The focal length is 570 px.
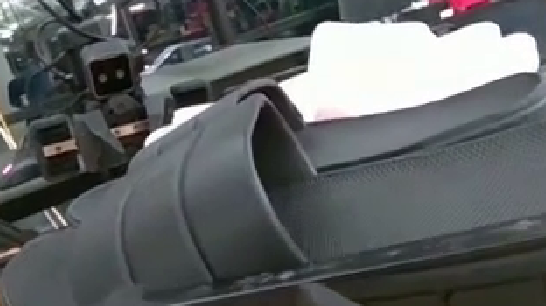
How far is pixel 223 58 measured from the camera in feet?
4.174

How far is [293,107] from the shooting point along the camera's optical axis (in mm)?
341

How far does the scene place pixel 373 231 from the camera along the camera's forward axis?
18.9 cm

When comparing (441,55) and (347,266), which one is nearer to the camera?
(347,266)

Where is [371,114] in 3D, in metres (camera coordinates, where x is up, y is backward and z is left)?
(0.020, -0.322, -0.051)

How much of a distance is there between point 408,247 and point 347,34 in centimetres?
33.0

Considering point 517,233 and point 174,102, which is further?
point 174,102

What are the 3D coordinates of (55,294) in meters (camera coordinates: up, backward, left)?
(-0.052, -0.194, 0.080)

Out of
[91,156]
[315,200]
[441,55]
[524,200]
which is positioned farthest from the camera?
[91,156]

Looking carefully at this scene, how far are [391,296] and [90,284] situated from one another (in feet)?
0.302

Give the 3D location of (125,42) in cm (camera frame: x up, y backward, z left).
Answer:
(11.4, -58.4, 15.4)

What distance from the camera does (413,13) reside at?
2529mm

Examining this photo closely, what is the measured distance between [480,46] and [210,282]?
0.944 feet

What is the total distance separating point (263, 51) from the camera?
3.962 feet

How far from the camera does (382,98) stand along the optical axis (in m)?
0.354

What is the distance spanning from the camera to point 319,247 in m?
0.187

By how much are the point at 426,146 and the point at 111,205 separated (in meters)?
0.134

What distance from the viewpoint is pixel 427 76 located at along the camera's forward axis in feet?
1.178

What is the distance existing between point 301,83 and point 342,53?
3.6 cm

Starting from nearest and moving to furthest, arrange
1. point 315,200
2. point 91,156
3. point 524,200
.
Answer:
point 524,200 < point 315,200 < point 91,156

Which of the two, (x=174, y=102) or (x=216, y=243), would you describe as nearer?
(x=216, y=243)

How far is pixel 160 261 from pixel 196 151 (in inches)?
1.57

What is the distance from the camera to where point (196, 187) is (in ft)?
0.557
